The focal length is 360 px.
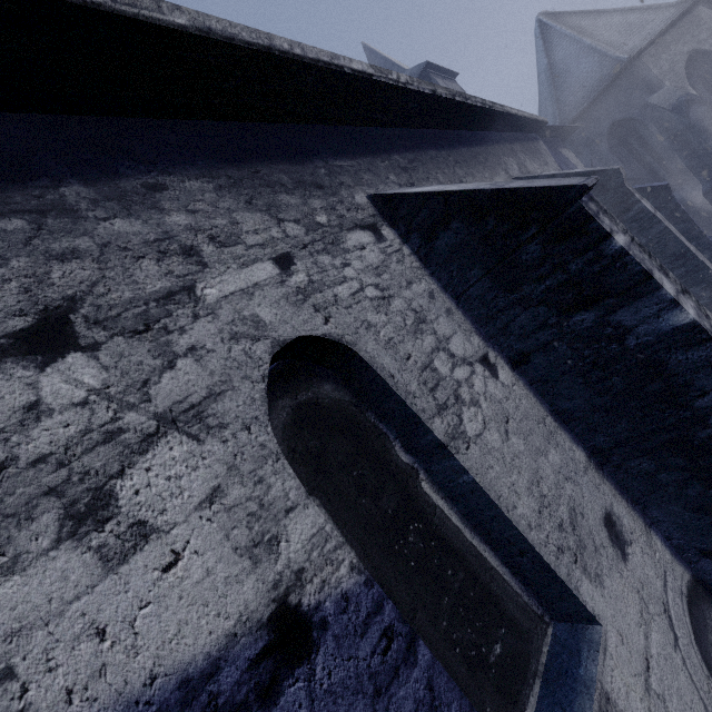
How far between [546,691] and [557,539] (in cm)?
86

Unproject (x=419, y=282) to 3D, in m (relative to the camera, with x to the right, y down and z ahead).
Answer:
(0.56, -0.64, 3.10)

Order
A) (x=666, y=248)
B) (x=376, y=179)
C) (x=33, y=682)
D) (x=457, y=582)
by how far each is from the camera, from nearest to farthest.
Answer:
(x=33, y=682), (x=457, y=582), (x=376, y=179), (x=666, y=248)

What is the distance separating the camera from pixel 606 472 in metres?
3.18

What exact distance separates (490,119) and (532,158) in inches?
87.0

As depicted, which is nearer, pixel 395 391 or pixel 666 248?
pixel 395 391

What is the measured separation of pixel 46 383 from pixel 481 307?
2971 millimetres

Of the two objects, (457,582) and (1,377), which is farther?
(457,582)

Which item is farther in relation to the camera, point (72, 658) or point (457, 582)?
point (457, 582)

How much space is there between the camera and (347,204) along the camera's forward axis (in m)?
3.10

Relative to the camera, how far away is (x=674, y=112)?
1198 centimetres

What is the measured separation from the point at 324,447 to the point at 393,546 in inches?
28.3

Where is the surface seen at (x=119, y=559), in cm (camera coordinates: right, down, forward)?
(-82, 71, 124)

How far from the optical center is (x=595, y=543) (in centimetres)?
262

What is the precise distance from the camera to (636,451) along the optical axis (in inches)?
116

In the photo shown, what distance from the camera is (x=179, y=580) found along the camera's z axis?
1294mm

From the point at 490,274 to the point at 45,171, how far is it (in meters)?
2.95

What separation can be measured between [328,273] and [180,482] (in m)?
1.63

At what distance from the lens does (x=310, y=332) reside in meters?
2.18

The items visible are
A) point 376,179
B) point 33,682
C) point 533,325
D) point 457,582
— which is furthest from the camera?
point 376,179

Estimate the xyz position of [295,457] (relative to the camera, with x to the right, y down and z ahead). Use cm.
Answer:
(-36, 60, 209)

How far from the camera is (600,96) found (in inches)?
528

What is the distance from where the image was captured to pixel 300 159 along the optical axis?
3.06 metres
